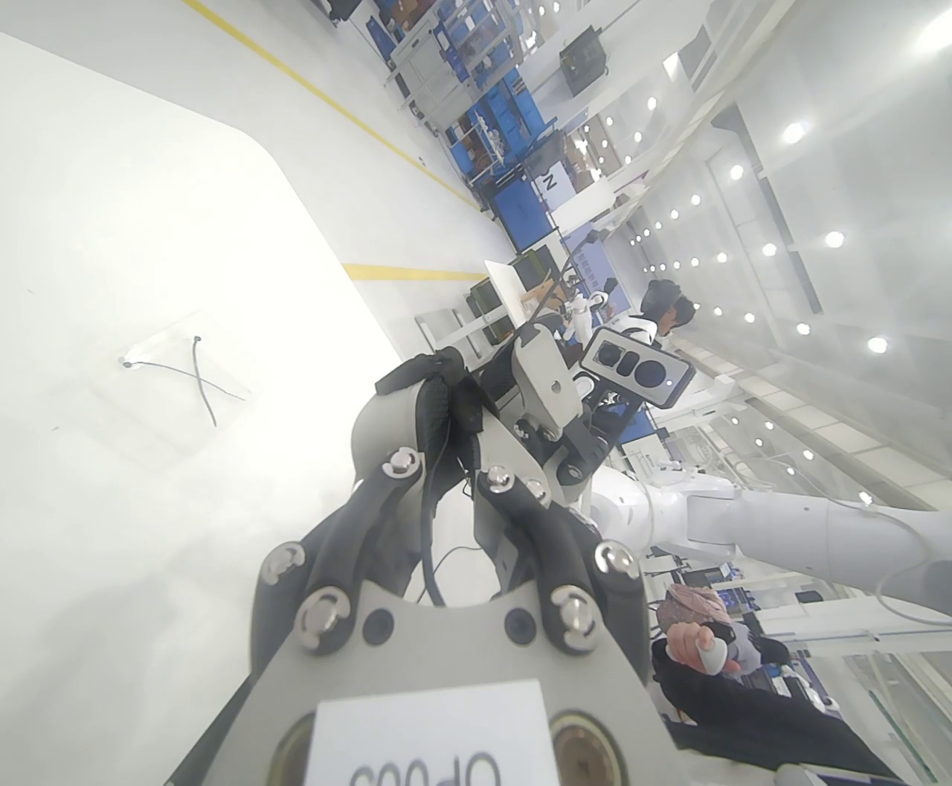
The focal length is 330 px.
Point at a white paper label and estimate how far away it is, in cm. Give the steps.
Position in the image: (480, 735)
Endpoints: (314, 733), (549, 733)
Apparent size = 549 - 314 = 235 px
True size ≈ 3.4 cm
Distance = focal length × true size / apparent size = 330 × 3.4 / 235 = 4.8 cm
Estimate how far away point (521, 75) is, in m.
5.04
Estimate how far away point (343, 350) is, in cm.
52.1
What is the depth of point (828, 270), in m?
4.31
